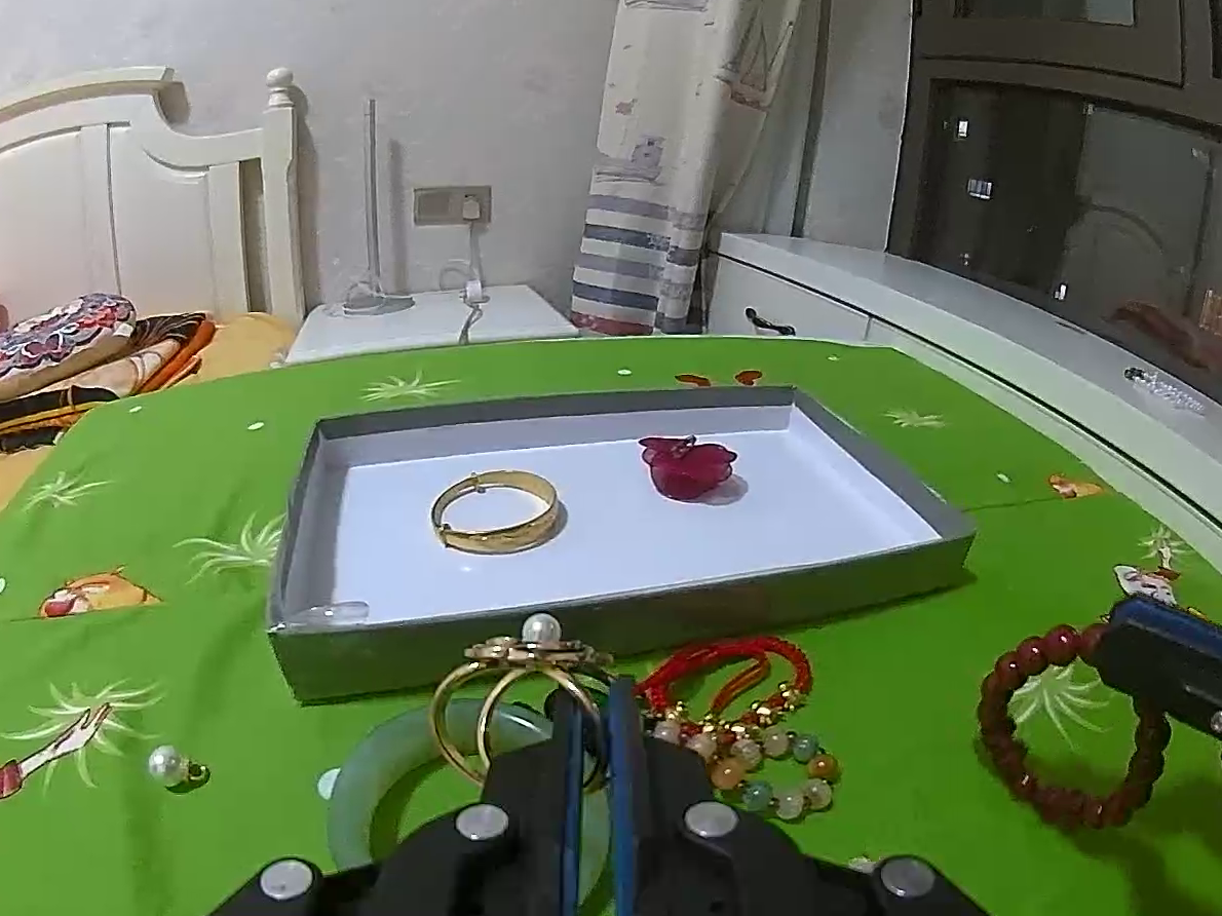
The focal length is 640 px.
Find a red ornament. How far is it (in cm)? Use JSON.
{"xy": [688, 467], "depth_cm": 30.6}
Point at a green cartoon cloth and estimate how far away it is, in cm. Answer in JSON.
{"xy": [83, 681], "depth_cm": 18.6}
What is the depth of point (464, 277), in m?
1.342
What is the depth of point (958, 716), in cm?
20.6
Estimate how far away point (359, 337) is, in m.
1.049
